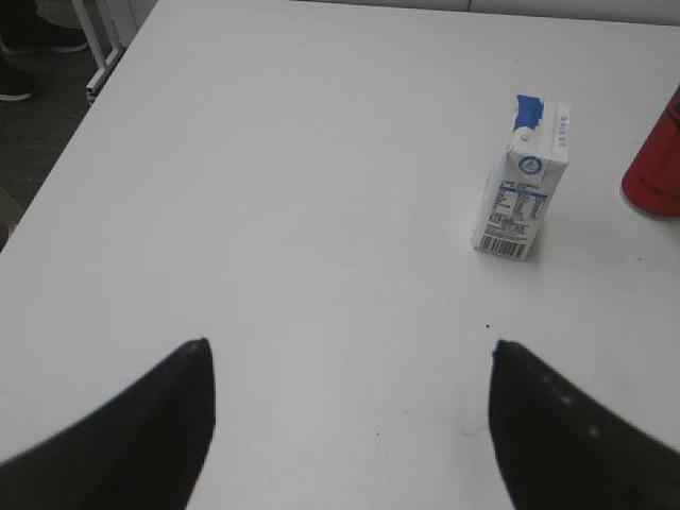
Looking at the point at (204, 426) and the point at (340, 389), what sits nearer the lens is the point at (204, 426).
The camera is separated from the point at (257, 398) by 34.4 centimeters.
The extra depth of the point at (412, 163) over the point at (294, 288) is 8.7 centimeters.
